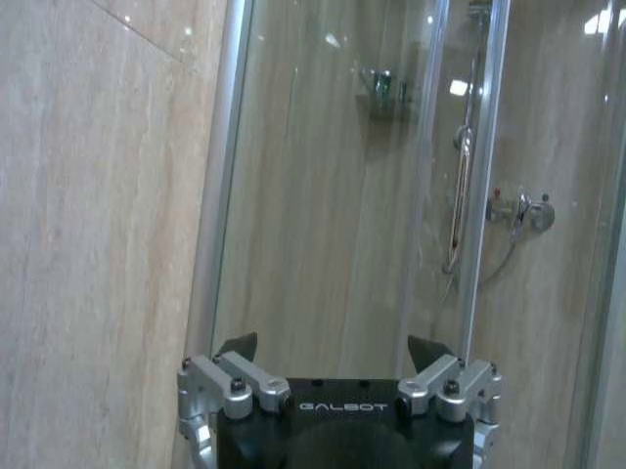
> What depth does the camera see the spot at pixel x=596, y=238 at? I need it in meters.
Around 0.985 m
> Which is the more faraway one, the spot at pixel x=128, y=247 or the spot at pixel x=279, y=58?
The spot at pixel x=279, y=58
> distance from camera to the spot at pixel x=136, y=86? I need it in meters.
Around 0.465 m
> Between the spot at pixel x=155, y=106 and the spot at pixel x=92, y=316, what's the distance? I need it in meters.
Around 0.252 m
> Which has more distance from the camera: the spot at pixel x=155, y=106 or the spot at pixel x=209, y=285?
The spot at pixel x=209, y=285
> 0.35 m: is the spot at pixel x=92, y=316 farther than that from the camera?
Yes
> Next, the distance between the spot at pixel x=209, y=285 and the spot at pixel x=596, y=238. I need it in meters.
Around 1.144 m
